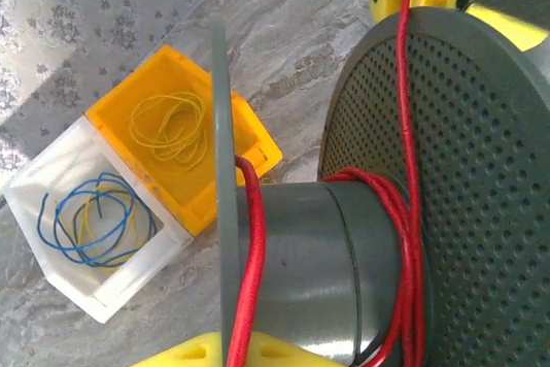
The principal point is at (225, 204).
Input: Give the position of the spool in the camera frame (x right, y down, z forward), in inches.
Output: (0.9, 0.8, 4.9)
